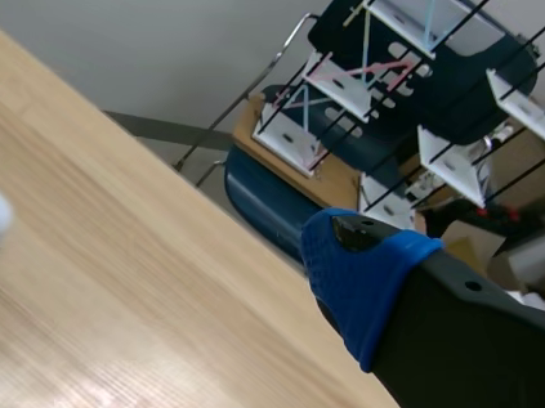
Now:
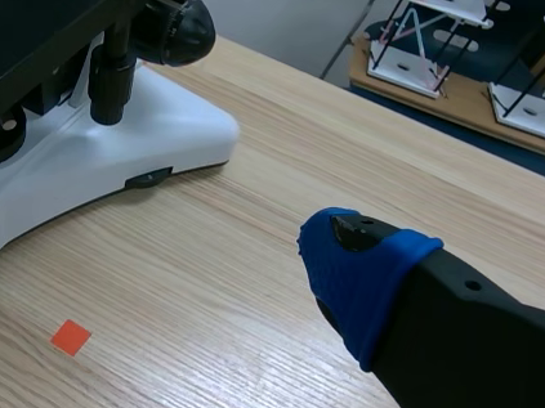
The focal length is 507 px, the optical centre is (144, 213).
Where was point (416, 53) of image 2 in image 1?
[302, 127]
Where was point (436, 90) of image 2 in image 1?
[311, 170]
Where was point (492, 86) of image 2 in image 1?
[363, 177]
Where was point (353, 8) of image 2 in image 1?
[261, 62]
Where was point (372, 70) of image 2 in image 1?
[257, 134]
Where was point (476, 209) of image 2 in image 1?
[277, 353]
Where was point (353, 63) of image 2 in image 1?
[241, 122]
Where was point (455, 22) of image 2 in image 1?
[342, 108]
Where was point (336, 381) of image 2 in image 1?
out of view
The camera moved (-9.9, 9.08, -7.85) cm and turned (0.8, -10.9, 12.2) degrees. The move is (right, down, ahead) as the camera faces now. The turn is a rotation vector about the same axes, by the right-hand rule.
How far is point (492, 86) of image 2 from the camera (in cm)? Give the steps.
In image 1: (363, 177)
Lens distortion: too large to triangulate
Depth by eye ~ 109.4 cm
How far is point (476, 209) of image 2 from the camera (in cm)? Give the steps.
In image 1: (277, 353)
Lens distortion: small
Corrected for the turn = (277, 353) rotated by (-0.8, 10.9, -12.2) degrees = (418, 327)
Shift in y = 327 - 209 = 118 px
Pixels from centre = 327 - 213 = 114 px
Depth = (focal length * move down - pixels from centre * move ahead) / shift = (507 * 9.08 - 114 * (-7.85)) / 118 = (4603.56 - (-894.9)) / 118 = 5498.46 / 118 = 46.6 cm
